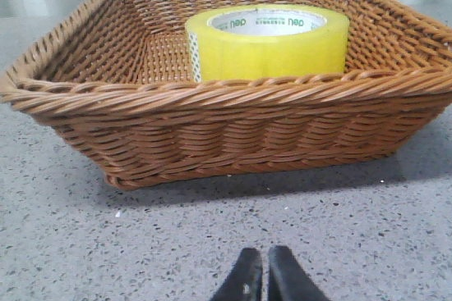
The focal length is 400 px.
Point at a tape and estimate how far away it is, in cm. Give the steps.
Position in the image: (264, 40)
Edge pixels: (189, 46), (347, 35)
Size in the image = √((347 − 189)² + (46 − 35)²) = 158 px
Physical size ≈ 10.5 cm
Depth = focal length × physical size ÷ size in the image = 400 × 10.5 ÷ 158 = 26.6 cm
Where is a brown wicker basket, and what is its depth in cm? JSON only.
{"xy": [320, 116], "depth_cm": 19.6}
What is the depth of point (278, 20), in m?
0.32
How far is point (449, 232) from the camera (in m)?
0.20
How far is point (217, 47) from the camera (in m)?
0.25
